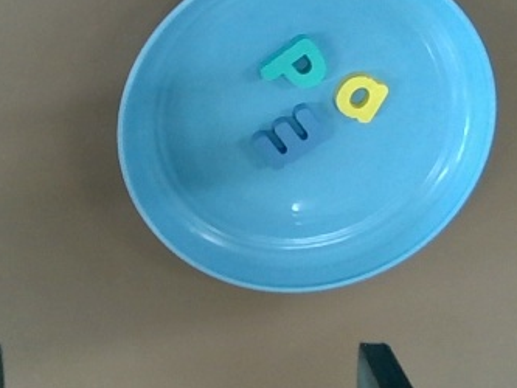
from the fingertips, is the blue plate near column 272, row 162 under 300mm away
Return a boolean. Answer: true
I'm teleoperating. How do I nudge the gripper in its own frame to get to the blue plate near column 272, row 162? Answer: right 39mm; up 29mm; forward 174mm
